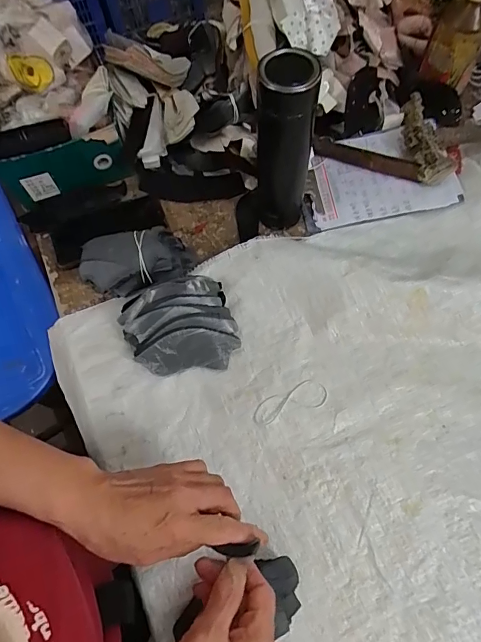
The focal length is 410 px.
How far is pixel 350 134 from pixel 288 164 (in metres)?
0.203

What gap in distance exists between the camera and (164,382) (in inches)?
20.08

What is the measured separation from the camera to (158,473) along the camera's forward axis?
13.30 inches

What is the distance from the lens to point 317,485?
1.514 feet

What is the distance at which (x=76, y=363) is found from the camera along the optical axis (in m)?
0.521

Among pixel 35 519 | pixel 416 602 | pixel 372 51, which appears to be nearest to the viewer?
pixel 35 519

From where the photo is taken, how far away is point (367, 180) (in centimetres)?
61.4

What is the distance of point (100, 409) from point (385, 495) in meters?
0.342

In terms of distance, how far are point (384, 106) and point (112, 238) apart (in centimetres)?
48.4

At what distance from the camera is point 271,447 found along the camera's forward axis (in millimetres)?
478

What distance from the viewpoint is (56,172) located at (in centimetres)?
59.7

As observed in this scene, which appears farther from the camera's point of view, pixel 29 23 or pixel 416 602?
pixel 29 23

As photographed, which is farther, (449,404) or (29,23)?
(29,23)

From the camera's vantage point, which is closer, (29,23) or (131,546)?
(131,546)

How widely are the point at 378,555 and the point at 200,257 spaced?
1.365 ft

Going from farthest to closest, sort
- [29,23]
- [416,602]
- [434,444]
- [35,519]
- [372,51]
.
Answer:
[372,51] → [29,23] → [434,444] → [416,602] → [35,519]

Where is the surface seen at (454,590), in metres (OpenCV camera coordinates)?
(0.216, 0.272, 0.417)

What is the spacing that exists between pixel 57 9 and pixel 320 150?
42.5 centimetres

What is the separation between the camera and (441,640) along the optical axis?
40.2 cm

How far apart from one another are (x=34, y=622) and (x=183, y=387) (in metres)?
0.293

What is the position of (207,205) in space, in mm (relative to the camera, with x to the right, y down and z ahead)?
(-51, -175, 627)

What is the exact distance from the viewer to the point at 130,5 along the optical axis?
69.17 inches

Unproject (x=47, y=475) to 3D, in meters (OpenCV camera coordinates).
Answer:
(-0.139, 0.112, 0.298)
